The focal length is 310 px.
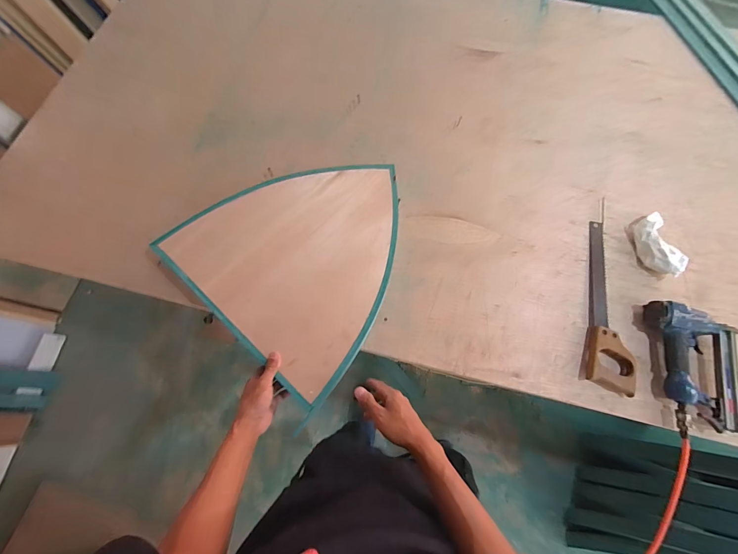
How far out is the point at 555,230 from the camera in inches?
29.33

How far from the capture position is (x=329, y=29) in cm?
95.9

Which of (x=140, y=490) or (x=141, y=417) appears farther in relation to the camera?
(x=141, y=417)

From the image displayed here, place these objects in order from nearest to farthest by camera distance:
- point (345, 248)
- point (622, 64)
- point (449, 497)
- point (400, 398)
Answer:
point (449, 497) < point (400, 398) < point (345, 248) < point (622, 64)

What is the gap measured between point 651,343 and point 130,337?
204.6 centimetres

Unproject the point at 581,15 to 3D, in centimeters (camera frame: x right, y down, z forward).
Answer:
(65.0, -79.9, 95.9)

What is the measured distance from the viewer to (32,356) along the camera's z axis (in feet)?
4.51

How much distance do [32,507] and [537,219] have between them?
6.803 ft

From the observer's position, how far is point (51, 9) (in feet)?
4.19

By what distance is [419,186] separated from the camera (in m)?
0.78

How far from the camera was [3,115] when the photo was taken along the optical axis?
775mm

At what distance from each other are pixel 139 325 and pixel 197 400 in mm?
596

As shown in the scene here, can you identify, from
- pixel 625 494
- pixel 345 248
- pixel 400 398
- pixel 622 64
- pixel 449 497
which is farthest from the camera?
pixel 625 494

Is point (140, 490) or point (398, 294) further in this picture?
point (140, 490)

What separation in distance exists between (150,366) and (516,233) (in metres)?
1.55

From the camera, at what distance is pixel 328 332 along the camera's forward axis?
631 mm

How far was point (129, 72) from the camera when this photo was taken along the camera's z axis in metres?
0.86

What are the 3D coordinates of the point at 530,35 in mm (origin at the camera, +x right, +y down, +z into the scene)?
(475, -713, 927)

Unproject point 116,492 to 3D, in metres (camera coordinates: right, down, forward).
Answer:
(-1.005, 0.859, 1.254)

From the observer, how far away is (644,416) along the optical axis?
2.015 ft

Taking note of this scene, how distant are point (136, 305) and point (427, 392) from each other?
151.5 centimetres

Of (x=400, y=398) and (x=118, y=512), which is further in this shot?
(x=118, y=512)

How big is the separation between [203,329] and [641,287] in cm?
155.8
